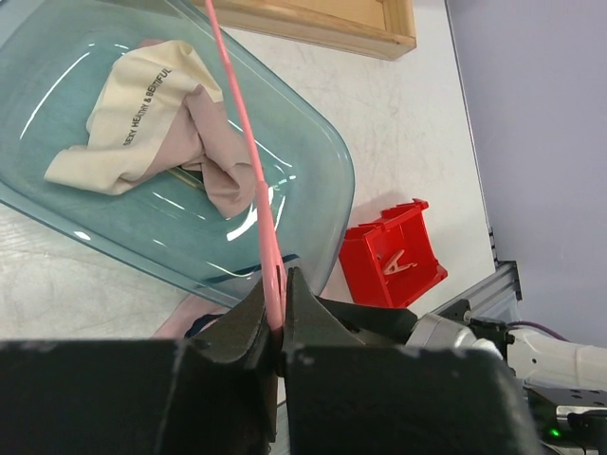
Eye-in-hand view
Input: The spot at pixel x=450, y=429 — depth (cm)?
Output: 2.9 centimetres
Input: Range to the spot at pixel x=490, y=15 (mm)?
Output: 746 millimetres
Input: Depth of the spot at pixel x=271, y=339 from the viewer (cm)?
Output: 8.6 centimetres
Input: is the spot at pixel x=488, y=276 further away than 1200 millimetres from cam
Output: no
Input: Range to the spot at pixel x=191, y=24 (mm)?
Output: 370 millimetres
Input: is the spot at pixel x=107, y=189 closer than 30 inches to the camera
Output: yes
